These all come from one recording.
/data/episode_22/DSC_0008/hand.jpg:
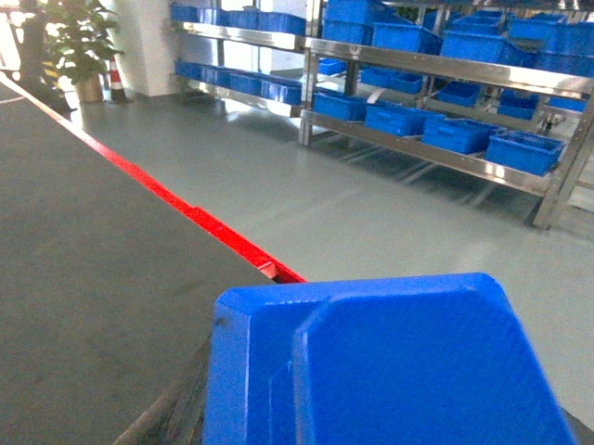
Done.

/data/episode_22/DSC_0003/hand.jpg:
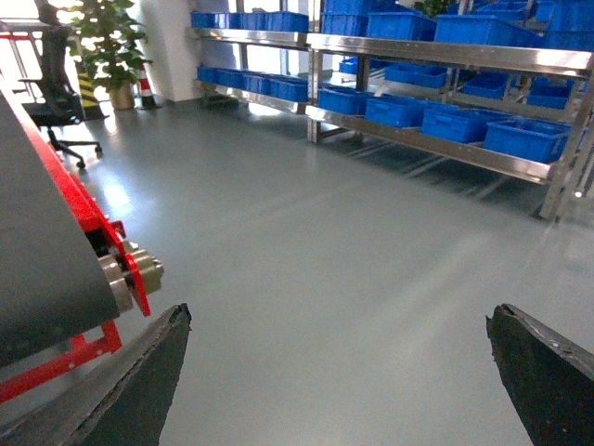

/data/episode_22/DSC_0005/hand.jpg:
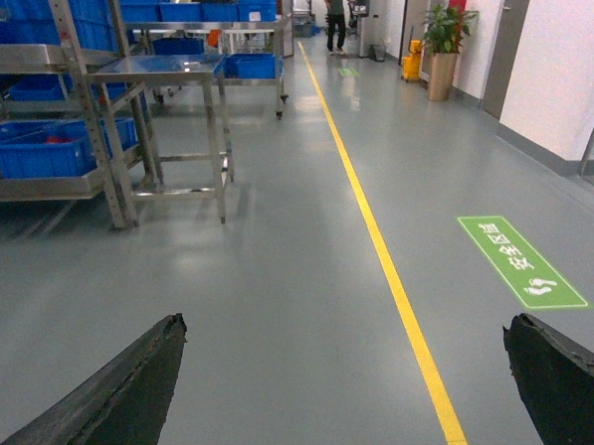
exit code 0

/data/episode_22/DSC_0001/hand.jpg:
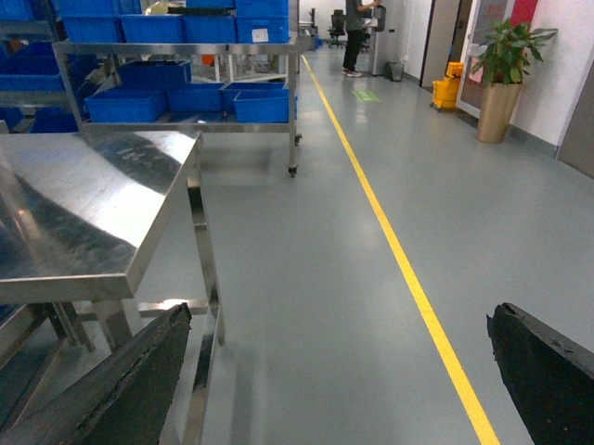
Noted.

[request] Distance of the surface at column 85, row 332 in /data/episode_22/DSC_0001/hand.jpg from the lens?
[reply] about 129.0 cm
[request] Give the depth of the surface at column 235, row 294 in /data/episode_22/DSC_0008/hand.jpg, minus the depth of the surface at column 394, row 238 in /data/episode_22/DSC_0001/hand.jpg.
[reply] -195.9 cm
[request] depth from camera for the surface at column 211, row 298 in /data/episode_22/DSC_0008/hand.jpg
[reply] about 49.7 cm
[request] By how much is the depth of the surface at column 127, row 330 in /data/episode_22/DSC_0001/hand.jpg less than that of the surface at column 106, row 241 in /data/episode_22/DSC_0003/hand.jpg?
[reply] 8.5 cm
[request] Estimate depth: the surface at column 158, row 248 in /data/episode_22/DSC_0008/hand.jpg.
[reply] about 58.9 cm
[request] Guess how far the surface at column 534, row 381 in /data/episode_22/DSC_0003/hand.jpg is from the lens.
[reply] about 8.3 cm
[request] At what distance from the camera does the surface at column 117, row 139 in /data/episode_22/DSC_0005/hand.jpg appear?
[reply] about 194.9 cm
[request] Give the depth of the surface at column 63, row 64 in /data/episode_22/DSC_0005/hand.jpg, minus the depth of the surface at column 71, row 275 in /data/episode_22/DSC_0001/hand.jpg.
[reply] 124.5 cm
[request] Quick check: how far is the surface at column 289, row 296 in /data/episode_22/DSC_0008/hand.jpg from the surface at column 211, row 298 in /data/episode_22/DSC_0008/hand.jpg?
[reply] about 44.8 cm
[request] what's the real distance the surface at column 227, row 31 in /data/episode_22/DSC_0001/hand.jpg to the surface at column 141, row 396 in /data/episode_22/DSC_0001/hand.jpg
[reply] about 273.0 cm
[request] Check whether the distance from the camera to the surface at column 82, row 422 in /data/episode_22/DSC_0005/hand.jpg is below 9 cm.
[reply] yes
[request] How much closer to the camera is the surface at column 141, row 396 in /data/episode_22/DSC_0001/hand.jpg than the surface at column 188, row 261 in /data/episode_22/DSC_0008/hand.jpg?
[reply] 48.6 cm
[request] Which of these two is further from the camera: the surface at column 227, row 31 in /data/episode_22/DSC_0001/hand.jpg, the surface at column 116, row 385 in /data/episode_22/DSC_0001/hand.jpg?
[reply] the surface at column 227, row 31 in /data/episode_22/DSC_0001/hand.jpg
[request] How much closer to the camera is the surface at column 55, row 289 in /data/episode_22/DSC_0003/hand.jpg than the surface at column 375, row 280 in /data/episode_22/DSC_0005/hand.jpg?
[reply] 128.0 cm
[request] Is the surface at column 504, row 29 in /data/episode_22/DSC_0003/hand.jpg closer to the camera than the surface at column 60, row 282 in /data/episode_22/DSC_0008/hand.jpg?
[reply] no
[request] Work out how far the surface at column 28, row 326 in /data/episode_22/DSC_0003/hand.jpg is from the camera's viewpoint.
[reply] about 42.9 cm
